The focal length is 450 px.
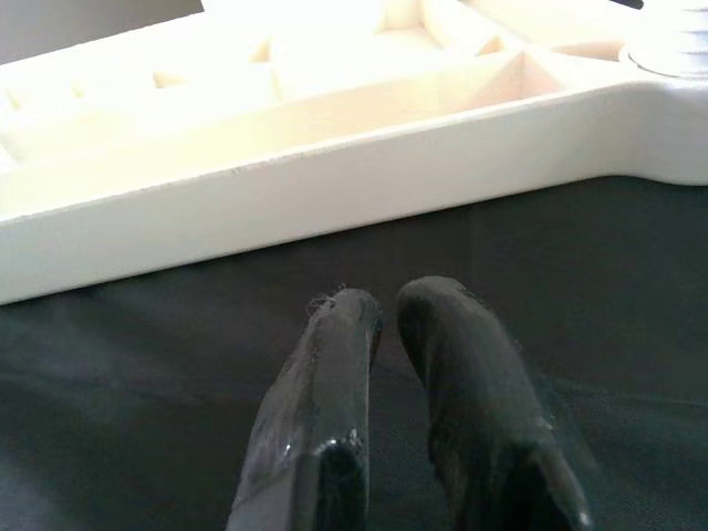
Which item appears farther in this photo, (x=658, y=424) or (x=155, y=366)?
(x=155, y=366)

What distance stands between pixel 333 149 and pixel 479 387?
10.3 centimetres

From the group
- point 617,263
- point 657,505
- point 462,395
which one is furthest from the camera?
point 617,263

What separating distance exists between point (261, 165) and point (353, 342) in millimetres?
95

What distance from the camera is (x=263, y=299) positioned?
16.1cm

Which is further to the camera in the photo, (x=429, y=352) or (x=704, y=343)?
(x=704, y=343)

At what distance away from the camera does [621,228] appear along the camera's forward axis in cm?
14.8

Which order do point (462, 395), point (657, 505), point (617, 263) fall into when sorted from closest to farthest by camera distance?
point (462, 395), point (657, 505), point (617, 263)

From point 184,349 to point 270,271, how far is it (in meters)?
0.041

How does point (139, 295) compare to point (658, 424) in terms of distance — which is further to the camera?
point (139, 295)

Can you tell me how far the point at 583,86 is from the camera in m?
0.144

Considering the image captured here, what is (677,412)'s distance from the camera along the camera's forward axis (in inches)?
4.24

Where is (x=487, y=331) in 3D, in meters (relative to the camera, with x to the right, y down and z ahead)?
(0.021, 0.011, 0.071)

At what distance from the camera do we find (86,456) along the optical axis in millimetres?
138

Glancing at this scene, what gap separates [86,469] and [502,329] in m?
0.132

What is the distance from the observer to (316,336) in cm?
7.2

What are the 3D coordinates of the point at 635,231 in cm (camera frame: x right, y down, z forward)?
(9.2, -1.0, 14.6)

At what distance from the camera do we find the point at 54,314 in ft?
0.601

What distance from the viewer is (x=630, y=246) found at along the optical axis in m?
0.142

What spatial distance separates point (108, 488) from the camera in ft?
0.423

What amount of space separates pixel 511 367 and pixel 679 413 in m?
0.074

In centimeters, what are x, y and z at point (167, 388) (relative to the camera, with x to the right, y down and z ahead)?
(-6.1, 4.2, 14.8)
